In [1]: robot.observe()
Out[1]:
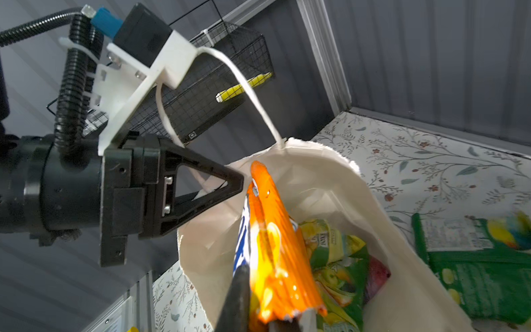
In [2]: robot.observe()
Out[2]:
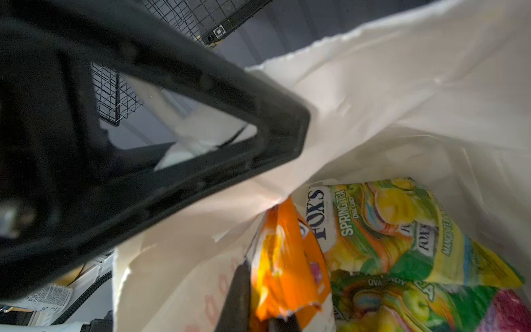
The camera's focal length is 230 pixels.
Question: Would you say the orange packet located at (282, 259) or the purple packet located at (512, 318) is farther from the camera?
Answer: the purple packet

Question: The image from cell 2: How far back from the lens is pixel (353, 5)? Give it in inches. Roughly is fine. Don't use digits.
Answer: sixteen inches

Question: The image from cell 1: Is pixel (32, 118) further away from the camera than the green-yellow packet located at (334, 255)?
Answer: yep

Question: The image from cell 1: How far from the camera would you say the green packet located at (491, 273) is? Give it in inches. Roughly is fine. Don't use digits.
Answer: eleven inches

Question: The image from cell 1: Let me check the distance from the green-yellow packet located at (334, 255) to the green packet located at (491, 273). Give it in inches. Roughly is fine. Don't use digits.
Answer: seven inches

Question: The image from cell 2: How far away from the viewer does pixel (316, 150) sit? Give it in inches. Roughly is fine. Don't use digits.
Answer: three inches

